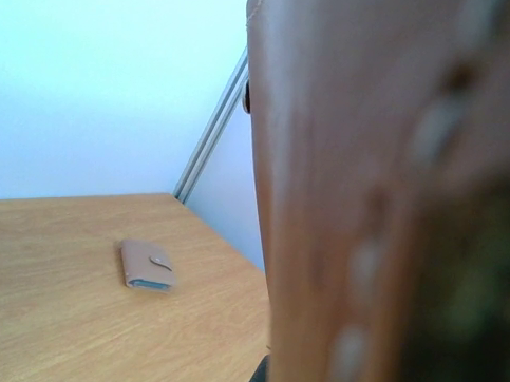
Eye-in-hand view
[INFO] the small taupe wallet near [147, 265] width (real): 7.7 centimetres
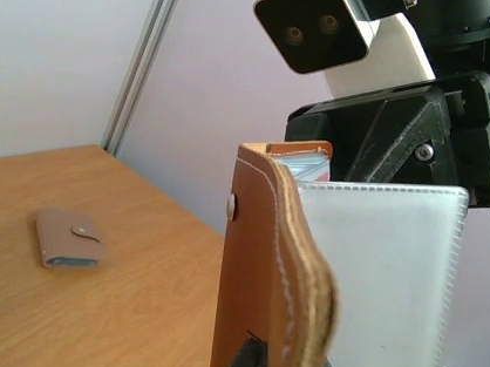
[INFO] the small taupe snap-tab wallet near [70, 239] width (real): 8.0 centimetres
